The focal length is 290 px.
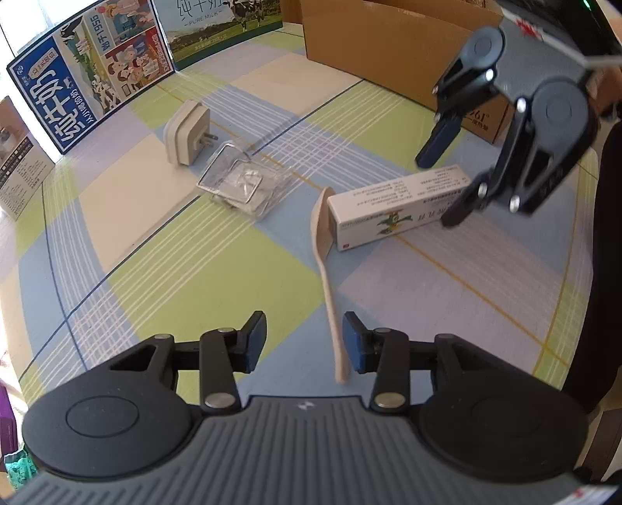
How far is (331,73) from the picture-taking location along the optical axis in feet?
1.292

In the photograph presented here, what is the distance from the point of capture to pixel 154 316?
0.220 metres

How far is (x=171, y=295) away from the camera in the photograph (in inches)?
9.04

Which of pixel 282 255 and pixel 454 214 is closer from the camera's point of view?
pixel 454 214

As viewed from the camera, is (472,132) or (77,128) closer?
(472,132)

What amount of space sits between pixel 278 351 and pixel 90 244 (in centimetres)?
25.1

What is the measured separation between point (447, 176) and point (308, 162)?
0.142m

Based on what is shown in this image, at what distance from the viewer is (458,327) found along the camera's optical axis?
19.5 cm

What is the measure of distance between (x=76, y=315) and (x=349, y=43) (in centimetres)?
48.5

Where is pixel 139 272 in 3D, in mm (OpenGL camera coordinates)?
(-159, -25, -244)

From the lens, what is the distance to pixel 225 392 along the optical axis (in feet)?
0.203

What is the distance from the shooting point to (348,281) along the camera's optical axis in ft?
0.734

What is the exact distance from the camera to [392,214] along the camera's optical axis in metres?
0.208

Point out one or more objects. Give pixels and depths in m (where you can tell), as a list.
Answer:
- white carton (393, 212): 0.207 m
- plug adapter (186, 134): 0.266 m
- wooden spoon (328, 298): 0.211 m
- checked cloth (163, 272): 0.242 m
- clear packet (242, 185)
- cardboard box (373, 51): 0.320 m

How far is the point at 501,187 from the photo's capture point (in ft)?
0.452

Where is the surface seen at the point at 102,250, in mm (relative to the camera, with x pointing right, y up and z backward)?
(-223, -4, -262)

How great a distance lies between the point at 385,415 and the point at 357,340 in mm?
44

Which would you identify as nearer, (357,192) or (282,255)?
(357,192)
